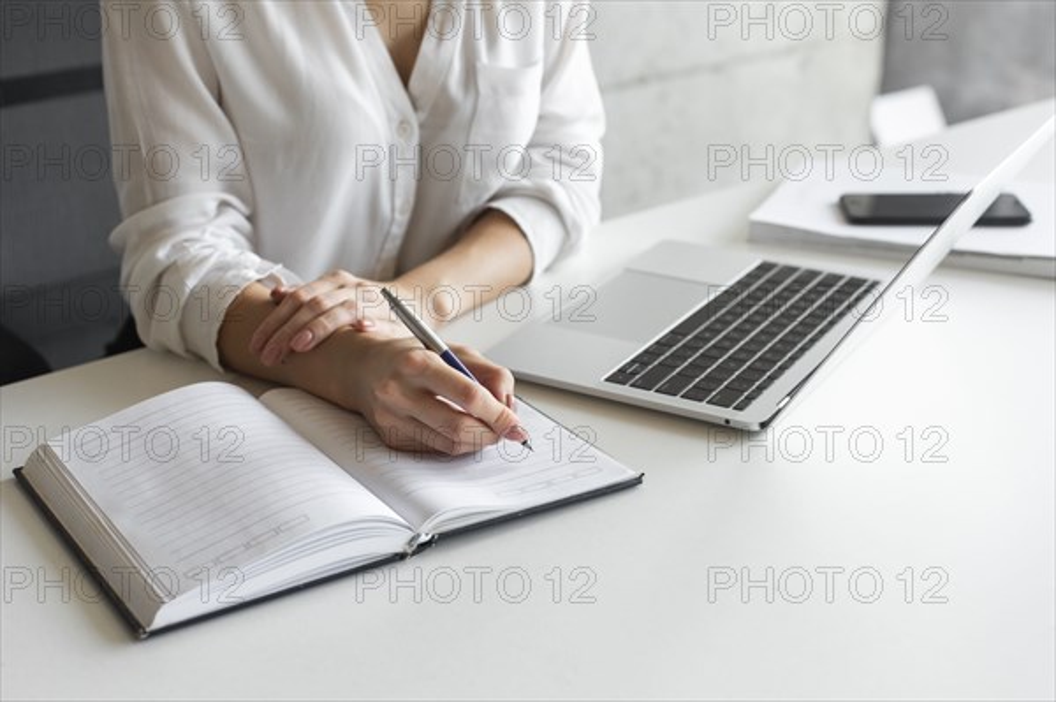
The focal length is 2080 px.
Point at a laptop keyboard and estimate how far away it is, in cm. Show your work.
Location: (743, 336)
Edge pixels: (613, 382), (870, 280)
Apparent size = sqrt((870 - 613)**2 + (382 - 280)**2) = 277 px
Real size ~ 16.0 cm
Depth = focal length * real size / apparent size = 2080 * 16.0 / 277 = 120.1 cm
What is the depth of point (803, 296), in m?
1.265
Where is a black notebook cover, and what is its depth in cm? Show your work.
Location: (379, 563)
Edge pixels: (88, 569), (638, 484)
Apparent size = sqrt((638 - 88)**2 + (569 - 484)**2) = 557 px
Real size ~ 25.0 cm
Depth = focal length * real size / apparent size = 2080 * 25.0 / 557 = 93.4 cm
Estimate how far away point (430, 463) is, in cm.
105.6
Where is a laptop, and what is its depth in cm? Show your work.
Location: (727, 324)
Edge pixels: (521, 377), (1049, 134)
Apparent size = sqrt((1049 - 521)**2 + (377 - 134)**2) = 581 px
Real size ~ 33.7 cm
Depth = focal length * real size / apparent size = 2080 * 33.7 / 581 = 120.6 cm
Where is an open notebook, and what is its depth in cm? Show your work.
Location: (275, 493)
Edge pixels: (48, 509), (634, 472)
Apparent size = sqrt((634 - 48)**2 + (509 - 472)**2) = 587 px
Real size ~ 28.7 cm
Depth = focal length * real size / apparent size = 2080 * 28.7 / 587 = 101.7 cm
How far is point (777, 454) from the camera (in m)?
1.088
